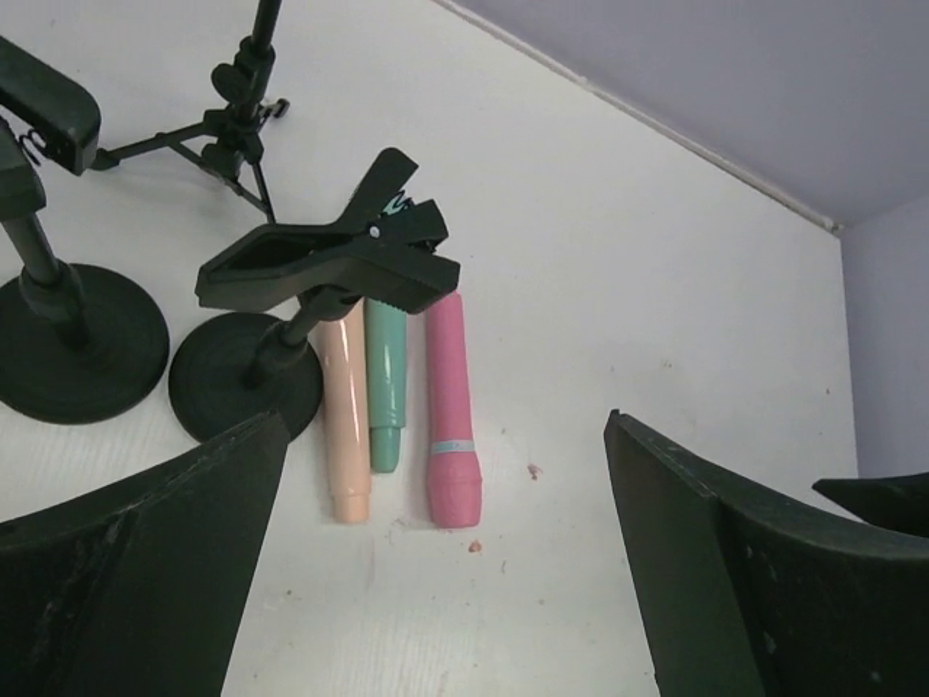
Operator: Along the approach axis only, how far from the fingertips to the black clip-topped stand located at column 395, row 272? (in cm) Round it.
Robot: The along-axis distance from the fingertips to the black clip-topped stand located at column 395, row 272 works out to 5 cm.
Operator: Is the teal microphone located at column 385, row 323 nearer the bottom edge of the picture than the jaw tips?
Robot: No.
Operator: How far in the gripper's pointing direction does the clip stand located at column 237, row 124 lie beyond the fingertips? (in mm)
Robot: Moving straight along its axis, the tool tip reaches the level of the clip stand located at column 237, row 124 after 273 mm.
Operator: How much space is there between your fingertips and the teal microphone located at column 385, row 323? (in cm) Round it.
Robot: The Euclidean distance from the gripper fingertips to the teal microphone located at column 385, row 323 is 33 cm.
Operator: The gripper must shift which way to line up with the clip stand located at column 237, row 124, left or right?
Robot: Relative to the end effector, the clip stand located at column 237, row 124 falls on the left.
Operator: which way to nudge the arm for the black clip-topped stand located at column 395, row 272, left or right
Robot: Relative to the gripper, the black clip-topped stand located at column 395, row 272 is on the left.
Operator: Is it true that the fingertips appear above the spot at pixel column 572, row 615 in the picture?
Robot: Yes.
